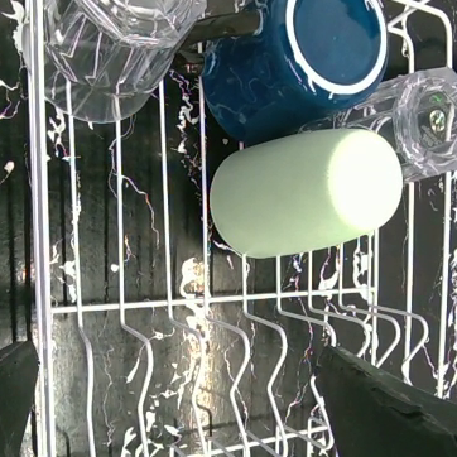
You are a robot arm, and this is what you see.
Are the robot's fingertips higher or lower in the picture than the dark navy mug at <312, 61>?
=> Lower.
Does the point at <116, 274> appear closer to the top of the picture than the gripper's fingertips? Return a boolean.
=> True.
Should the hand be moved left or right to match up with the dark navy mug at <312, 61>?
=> Right.
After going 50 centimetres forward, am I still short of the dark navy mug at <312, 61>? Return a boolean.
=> False
